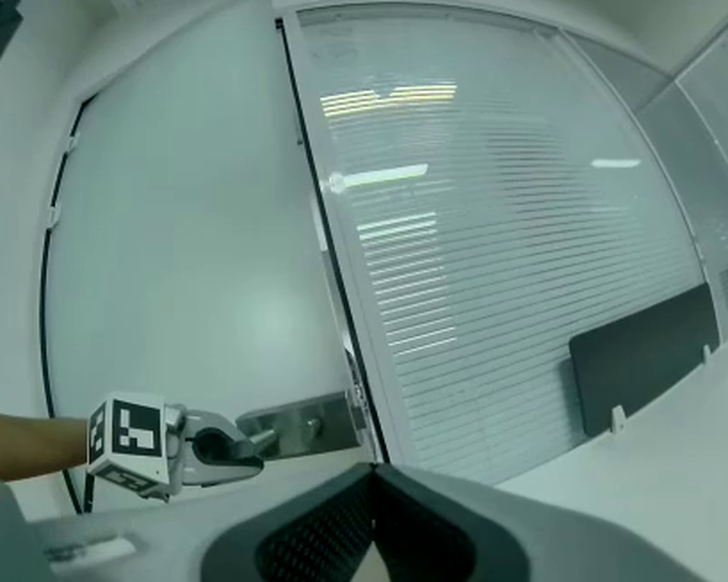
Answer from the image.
* **camera range to the spot at pixel (x=292, y=139) (centimetres):** 61.2
* **farthest of the spot at pixel (x=479, y=445) and the spot at pixel (x=591, y=308):** spot at pixel (x=591, y=308)
* **the spot at pixel (x=561, y=216) camera depth (centimetres):** 58.1
* **spatial distance the spot at pixel (x=314, y=266) to the spot at pixel (x=479, y=445) (centimetres):** 49.7
* **true distance the spot at pixel (x=561, y=216) to the spot at pixel (x=591, y=308) (centimetres):** 24.5
* **distance camera to the spot at pixel (x=552, y=177) (centimetres):** 60.9
* **viewer distance to the spot at pixel (x=314, y=266) (centimetres):** 53.8
